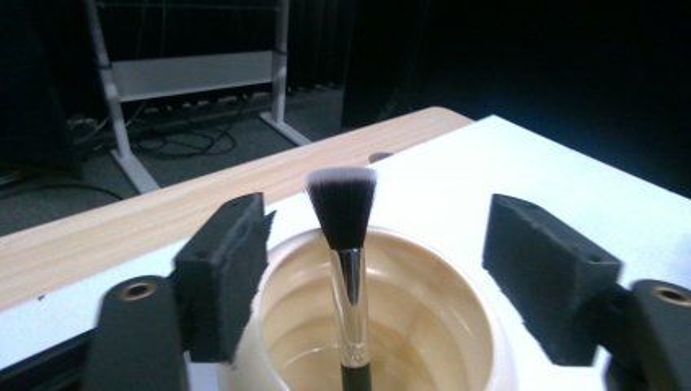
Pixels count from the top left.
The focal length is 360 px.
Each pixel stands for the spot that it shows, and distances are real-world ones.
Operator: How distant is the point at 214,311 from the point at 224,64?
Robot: 173.2 cm
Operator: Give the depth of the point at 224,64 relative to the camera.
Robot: 159.8 cm
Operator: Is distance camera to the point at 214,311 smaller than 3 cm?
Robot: no
